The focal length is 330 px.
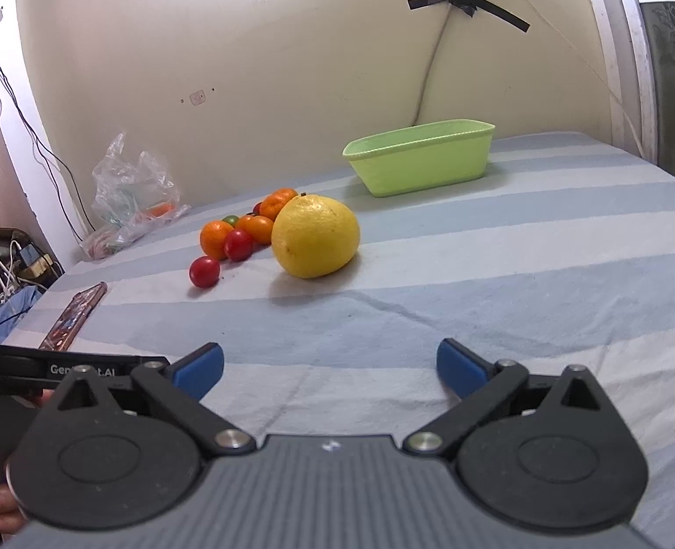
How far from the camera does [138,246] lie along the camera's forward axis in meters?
0.515

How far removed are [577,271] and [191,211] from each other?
2.110 feet

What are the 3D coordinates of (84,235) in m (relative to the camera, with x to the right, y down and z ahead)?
(-0.740, -0.113, 0.743)

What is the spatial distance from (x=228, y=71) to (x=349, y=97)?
0.739ft

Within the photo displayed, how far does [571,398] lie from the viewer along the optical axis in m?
0.070

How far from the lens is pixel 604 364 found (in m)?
0.106

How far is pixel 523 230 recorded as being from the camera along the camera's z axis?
20.9cm

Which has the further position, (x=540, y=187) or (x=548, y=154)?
(x=548, y=154)

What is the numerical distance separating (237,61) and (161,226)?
13.63 inches

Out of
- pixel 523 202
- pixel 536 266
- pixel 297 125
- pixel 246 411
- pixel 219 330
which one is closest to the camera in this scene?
pixel 246 411

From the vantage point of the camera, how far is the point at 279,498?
4.2 cm

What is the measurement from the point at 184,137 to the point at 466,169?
53.0 cm

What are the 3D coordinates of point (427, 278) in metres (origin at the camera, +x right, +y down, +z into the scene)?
(0.057, 0.003, 0.202)

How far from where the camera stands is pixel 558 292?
0.152 metres

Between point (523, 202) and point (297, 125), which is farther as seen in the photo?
point (297, 125)

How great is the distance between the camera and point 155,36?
43.7cm

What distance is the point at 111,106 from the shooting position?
21.01 inches

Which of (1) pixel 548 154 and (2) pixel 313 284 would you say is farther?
(1) pixel 548 154

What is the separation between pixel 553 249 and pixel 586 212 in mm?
66

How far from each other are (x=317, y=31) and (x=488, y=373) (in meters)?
0.534

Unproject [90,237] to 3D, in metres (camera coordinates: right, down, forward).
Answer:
(-0.569, -0.085, 0.592)

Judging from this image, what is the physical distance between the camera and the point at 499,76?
398 millimetres

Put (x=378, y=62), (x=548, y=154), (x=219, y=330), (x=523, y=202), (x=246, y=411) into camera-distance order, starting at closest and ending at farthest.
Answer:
(x=246, y=411) < (x=219, y=330) < (x=523, y=202) < (x=548, y=154) < (x=378, y=62)
